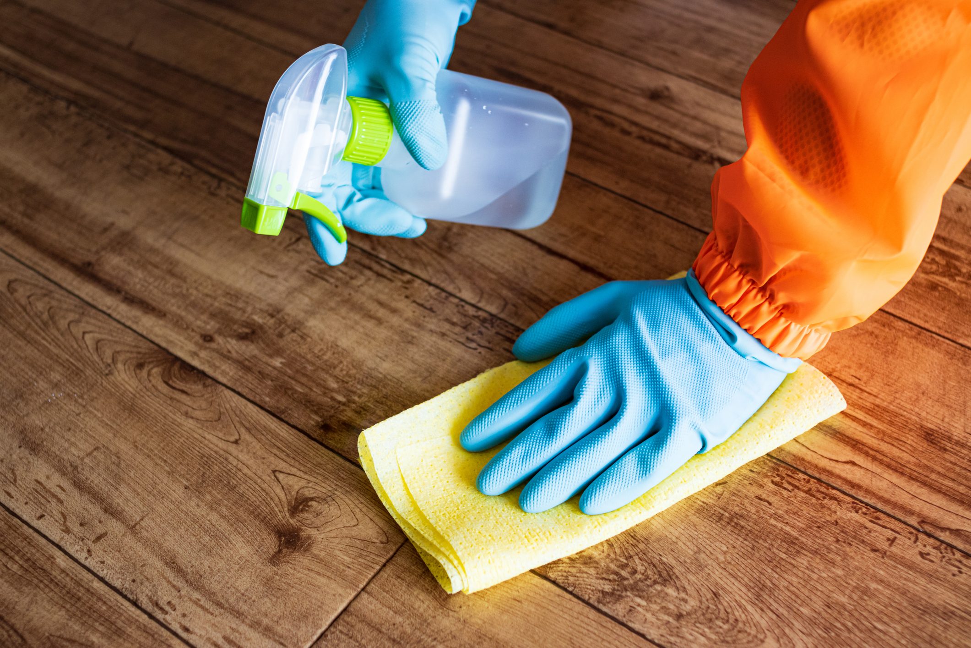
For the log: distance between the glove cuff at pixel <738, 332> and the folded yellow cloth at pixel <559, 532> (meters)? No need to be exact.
approximately 0.16 meters
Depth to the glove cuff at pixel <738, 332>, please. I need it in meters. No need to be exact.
approximately 0.60 meters
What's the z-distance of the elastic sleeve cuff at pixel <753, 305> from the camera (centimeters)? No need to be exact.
approximately 59 centimeters
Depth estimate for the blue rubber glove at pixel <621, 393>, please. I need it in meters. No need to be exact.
approximately 0.59 meters
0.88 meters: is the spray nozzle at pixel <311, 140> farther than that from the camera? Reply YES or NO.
NO
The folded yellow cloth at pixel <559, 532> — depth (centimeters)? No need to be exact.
approximately 56 centimeters
